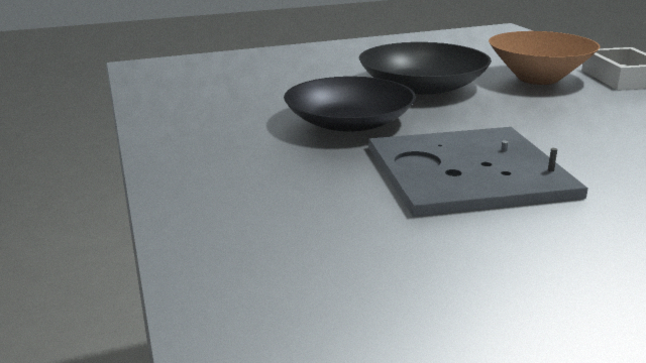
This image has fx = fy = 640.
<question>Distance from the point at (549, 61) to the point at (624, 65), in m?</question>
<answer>0.18</answer>
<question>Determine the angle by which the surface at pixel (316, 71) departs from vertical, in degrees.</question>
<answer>90</answer>
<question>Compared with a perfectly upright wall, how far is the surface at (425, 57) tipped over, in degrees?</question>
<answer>48</answer>
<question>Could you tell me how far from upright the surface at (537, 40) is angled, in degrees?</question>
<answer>40</answer>
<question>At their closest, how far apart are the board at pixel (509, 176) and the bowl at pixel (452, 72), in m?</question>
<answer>0.11</answer>
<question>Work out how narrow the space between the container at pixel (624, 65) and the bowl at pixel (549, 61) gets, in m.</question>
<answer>0.02</answer>
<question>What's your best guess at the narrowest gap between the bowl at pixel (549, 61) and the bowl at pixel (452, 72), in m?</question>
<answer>0.01</answer>
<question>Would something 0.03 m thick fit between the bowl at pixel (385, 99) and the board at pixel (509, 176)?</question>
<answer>No.</answer>
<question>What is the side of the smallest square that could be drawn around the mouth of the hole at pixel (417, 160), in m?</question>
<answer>0.04</answer>
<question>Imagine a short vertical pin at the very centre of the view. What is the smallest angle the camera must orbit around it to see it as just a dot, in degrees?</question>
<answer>64</answer>
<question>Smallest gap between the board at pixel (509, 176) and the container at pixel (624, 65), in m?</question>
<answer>0.23</answer>
